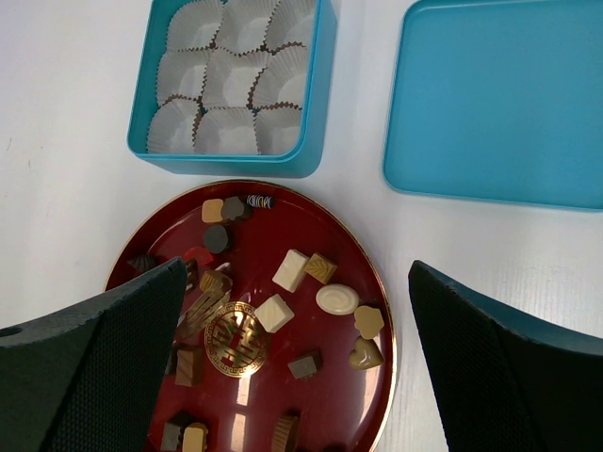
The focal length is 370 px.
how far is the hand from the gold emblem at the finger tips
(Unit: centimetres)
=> approx. 22.9 cm
